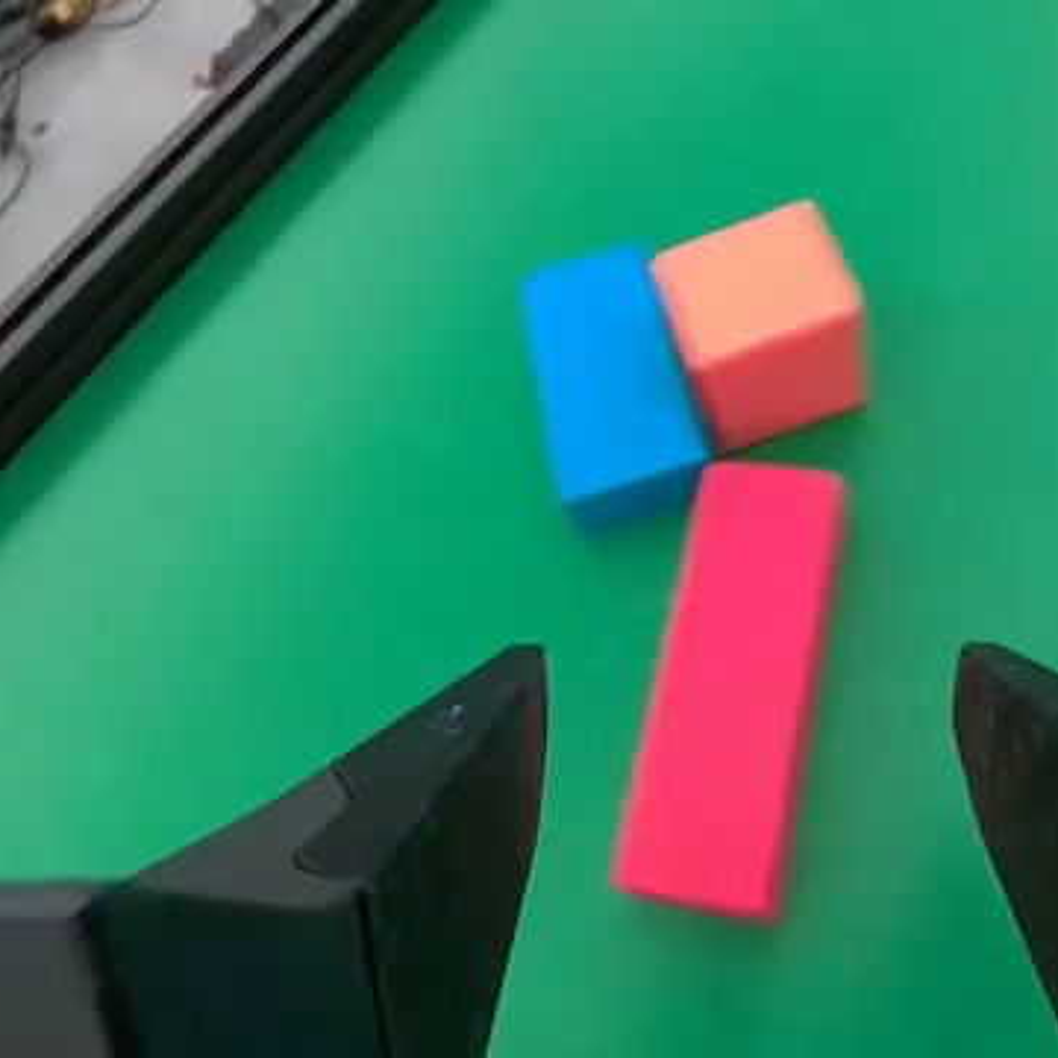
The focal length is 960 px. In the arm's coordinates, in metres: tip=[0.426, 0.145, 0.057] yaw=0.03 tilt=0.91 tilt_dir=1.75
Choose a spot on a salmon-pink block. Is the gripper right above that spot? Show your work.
Salmon-pink block: at (703, 841)
Spot straight below the gripper: (783, 804)
Offset right in the image ~ -0.012 m
Offset up in the image ~ -0.005 m
Image right, in the arm's axes = (cos(yaw), sin(yaw)) = (cos(0.03), sin(0.03)) = (1.000, 0.030)
Image up, in the arm's axes = (-sin(yaw), cos(yaw)) = (-0.030, 1.000)
Move = offset right * image right + offset up * image up = -0.012 * (1.000, 0.030) + (-0.005) * (-0.030, 1.000) = (-0.012, -0.005) m
New position = tip + move = (0.426, 0.145) + (-0.012, -0.005) = (0.414, 0.140) m
Distance to move = sqrt((-0.012)**2 + (-0.005)**2) = 0.013 m
Lined up (within 0.02 m)? 0.013 < 0.02, so yes
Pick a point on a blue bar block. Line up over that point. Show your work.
Blue bar block: at (627, 436)
Spot straight below the gripper: (783, 804)
Offset right in the image ~ -0.025 m
Offset up in the image ~ 0.072 m
Image right, in the arm's axes = (cos(yaw), sin(yaw)) = (cos(0.03), sin(0.03)) = (1.000, 0.030)
Image up, in the arm's axes = (-sin(yaw), cos(yaw)) = (-0.030, 1.000)
Move = offset right * image right + offset up * image up = -0.025 * (1.000, 0.030) + 0.072 * (-0.030, 1.000) = (-0.027, 0.071) m
New position = tip + move = (0.426, 0.145) + (-0.027, 0.071) = (0.399, 0.216) m
Distance to move = sqrt((-0.027)**2 + 0.071**2) = 0.076 m
Already lined up (within 0.02 m)? 0.076 >= 0.02, so no
